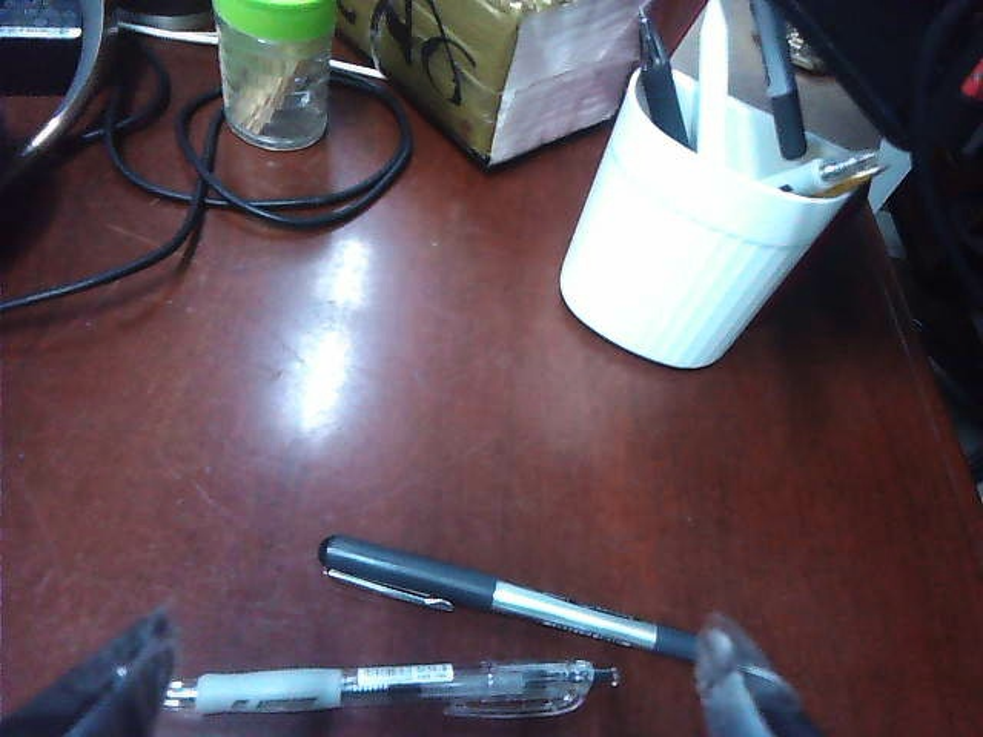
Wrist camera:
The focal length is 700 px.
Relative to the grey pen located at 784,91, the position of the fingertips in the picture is lower.
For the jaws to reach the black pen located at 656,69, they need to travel 61 mm right, 52 mm up and 203 mm forward.
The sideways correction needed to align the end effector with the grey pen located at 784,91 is 102 mm right.
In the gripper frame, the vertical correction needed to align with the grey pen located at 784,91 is 47 mm up.
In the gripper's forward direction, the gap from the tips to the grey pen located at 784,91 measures 189 mm.
